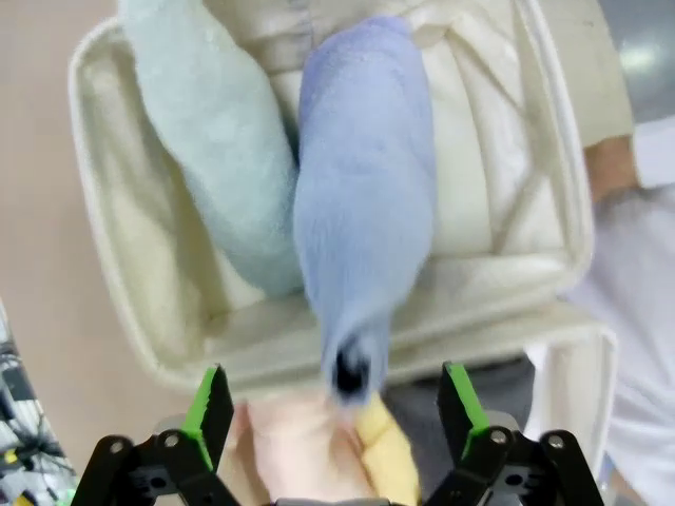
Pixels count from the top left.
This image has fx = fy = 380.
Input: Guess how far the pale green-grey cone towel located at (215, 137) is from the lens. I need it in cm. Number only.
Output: 18.2
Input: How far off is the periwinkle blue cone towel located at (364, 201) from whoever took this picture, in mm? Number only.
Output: 162
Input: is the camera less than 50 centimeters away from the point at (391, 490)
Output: Yes.
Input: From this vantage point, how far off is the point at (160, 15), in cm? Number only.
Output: 12.1
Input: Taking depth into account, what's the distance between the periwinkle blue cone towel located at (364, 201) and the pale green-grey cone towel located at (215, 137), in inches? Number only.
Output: 3.3
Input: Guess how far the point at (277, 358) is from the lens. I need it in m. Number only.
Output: 0.203
